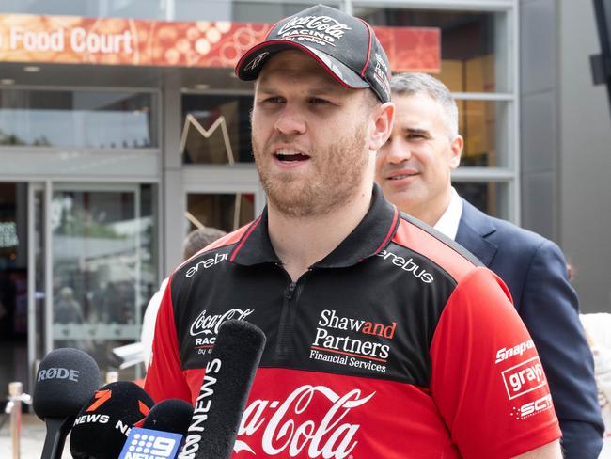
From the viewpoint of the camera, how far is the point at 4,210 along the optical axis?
1398cm

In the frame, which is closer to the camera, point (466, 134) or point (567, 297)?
point (567, 297)

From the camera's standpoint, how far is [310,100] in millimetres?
2043

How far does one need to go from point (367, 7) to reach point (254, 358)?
11.7 m

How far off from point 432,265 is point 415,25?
36.9 ft

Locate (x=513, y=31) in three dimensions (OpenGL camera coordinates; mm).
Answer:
(2830, 2690, -13320)

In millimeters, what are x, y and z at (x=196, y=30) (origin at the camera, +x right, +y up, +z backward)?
(-1200, 2197, -10828)

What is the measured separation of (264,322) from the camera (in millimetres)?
2066

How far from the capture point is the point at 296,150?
2.02 meters

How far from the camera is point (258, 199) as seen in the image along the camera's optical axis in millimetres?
12602

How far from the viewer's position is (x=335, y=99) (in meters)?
2.03

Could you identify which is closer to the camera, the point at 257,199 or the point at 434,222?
the point at 434,222

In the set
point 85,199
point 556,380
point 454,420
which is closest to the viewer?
point 454,420

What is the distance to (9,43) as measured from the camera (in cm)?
1034

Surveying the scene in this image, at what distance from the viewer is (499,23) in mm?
13406

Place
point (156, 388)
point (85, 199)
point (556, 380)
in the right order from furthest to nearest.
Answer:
point (85, 199), point (556, 380), point (156, 388)

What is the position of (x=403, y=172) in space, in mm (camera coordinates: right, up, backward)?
(332, 192, -3311)

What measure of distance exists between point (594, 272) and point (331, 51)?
11.7 meters

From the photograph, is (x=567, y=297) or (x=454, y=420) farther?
(x=567, y=297)

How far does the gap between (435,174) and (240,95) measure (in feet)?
30.9

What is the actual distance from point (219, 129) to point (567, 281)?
9.87 m

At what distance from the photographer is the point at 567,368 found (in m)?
2.84

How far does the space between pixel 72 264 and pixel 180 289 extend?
10.1 m
